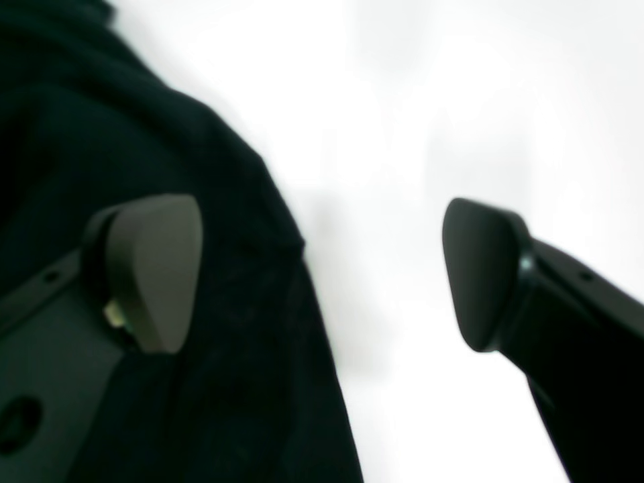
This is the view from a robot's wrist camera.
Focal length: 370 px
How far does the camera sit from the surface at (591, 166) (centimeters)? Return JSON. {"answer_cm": 20.7}
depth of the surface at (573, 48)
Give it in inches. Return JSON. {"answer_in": 8.4}
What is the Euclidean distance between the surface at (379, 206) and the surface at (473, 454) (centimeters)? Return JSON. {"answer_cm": 13.7}
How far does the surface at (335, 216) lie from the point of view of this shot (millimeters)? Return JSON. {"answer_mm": 193}
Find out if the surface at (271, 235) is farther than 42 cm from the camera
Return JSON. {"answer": false}
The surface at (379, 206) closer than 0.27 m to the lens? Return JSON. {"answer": true}
